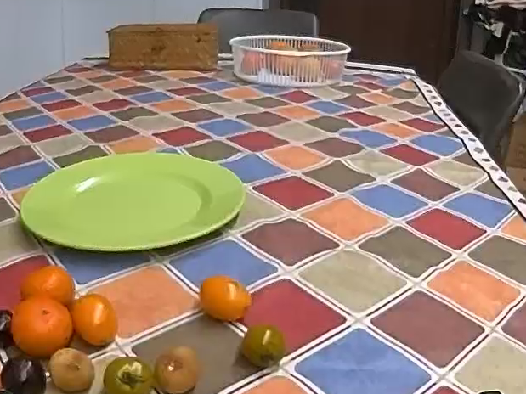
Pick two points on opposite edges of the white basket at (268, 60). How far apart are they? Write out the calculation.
Physical span ≈ 23.3 cm
Opposite edges: (233, 60), (346, 60)
Span in pixels = 346 - 233 = 113 px
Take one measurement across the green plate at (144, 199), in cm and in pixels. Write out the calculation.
Physical span ≈ 21.9 cm
Opposite edges: (20, 213), (245, 190)
Span in pixels = √((245 - 20)² + (213 - 190)²) = 226 px
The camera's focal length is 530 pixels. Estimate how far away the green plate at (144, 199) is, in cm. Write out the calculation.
Depth = focal length × physical span / span in pixels = 530 × 21.9 / 226 = 51.4 cm
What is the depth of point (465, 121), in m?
0.847
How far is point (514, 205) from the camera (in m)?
0.542
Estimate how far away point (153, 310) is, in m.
0.370
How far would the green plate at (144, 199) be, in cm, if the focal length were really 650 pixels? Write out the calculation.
Depth = focal length × physical span / span in pixels = 650 × 21.9 / 226 = 63.0 cm
